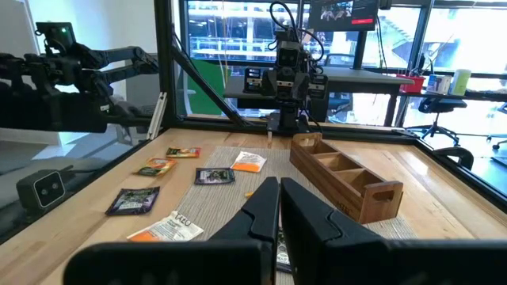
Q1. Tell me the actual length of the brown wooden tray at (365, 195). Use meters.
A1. 0.240

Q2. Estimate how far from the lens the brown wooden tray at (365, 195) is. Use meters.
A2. 0.364

